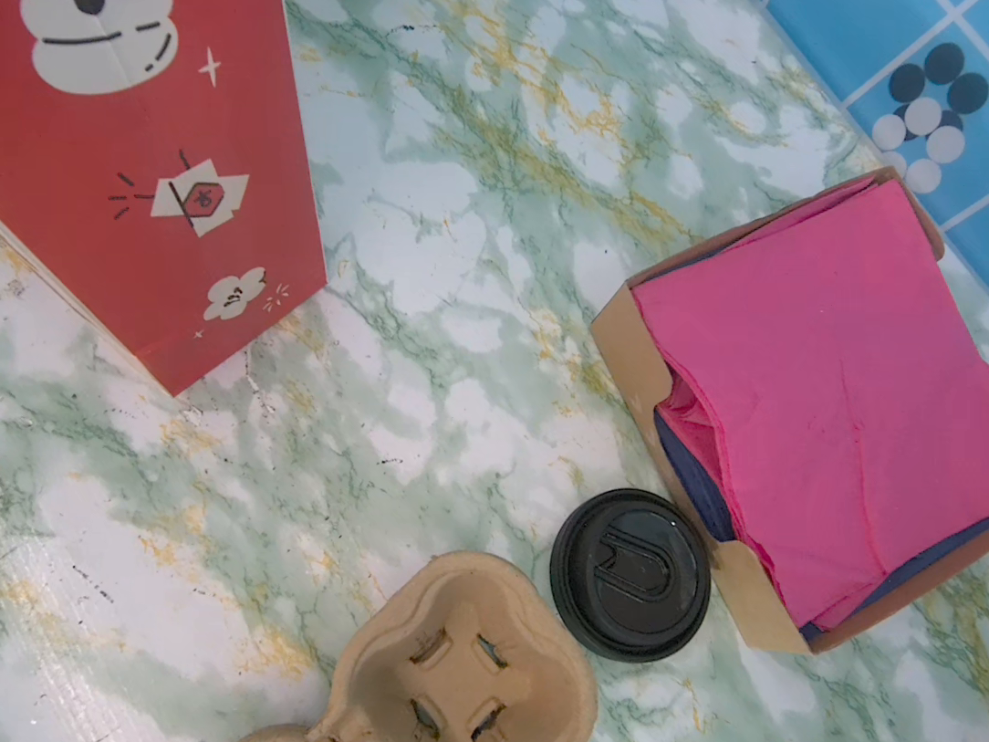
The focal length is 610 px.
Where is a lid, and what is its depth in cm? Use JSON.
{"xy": [630, 578], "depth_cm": 33.8}
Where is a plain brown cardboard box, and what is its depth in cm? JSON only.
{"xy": [619, 330], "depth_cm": 36.3}
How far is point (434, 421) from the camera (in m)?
0.364
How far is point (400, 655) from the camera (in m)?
0.292
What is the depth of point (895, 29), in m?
0.439
